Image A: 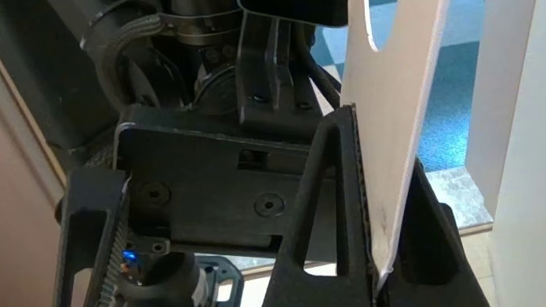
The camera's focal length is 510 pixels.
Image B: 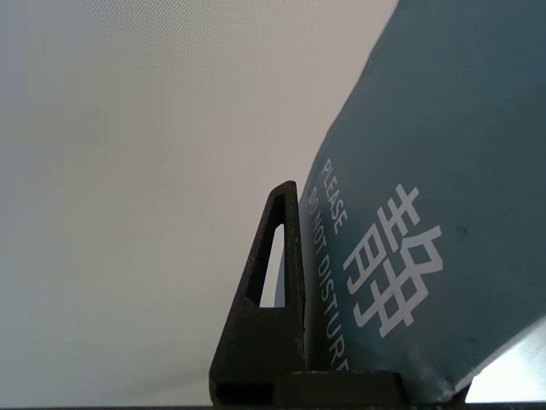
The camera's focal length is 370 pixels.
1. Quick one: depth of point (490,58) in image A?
108.8 cm
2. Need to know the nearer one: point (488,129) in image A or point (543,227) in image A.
point (543,227) in image A
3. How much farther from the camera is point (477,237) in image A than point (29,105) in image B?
101.3 cm
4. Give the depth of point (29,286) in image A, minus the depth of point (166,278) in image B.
61.1 cm
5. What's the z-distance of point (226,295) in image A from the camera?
64.6 cm
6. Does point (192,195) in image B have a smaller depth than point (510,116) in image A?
yep
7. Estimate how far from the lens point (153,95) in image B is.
25.3 cm
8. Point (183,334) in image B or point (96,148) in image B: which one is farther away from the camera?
point (183,334) in image B
